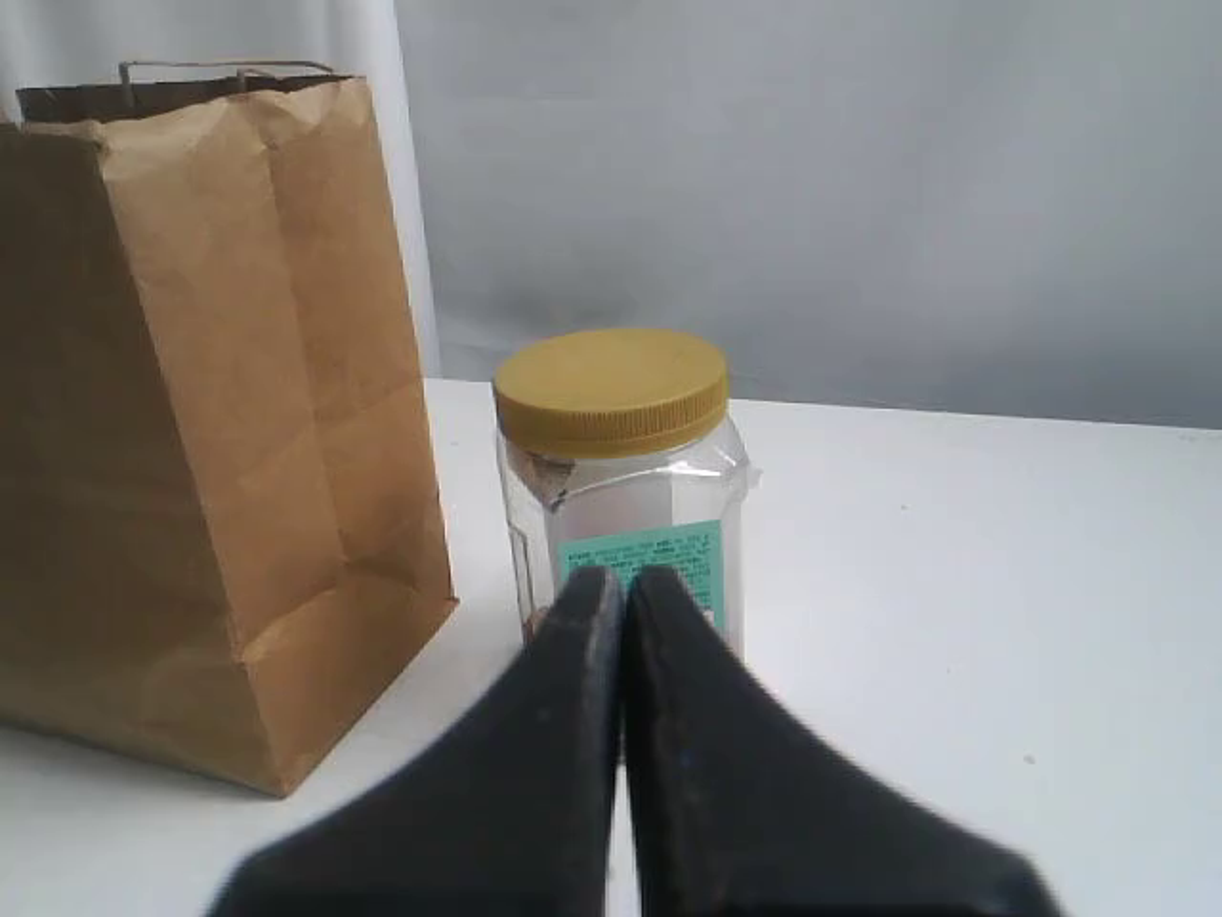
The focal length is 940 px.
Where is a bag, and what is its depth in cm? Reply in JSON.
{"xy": [201, 402], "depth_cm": 33.3}
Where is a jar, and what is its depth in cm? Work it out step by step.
Pixel: (615, 469)
Opposite edges: (503, 490), (747, 490)
Span in pixels = 747 − 503 = 244 px
Actual span ≈ 9.5 cm
Distance from the camera = focal length × actual span ÷ span in pixels = 940 × 9.5 ÷ 244 = 36.6 cm
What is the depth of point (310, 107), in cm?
36.3
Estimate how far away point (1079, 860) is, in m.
0.340
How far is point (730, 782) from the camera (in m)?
0.068
